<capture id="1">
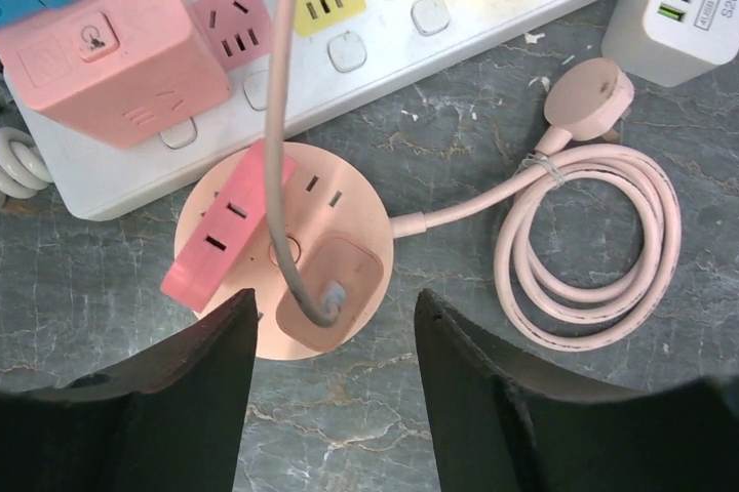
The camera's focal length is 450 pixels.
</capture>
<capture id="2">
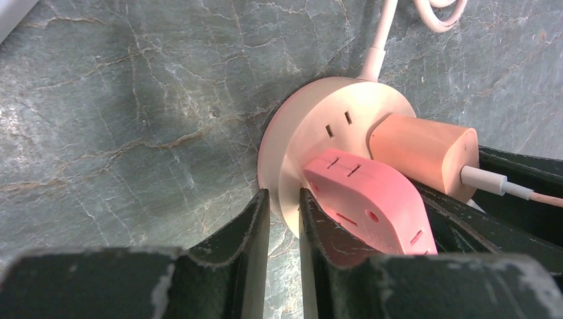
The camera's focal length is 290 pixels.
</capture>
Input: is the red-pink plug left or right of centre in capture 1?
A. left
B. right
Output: A
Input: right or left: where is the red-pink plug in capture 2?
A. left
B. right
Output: B
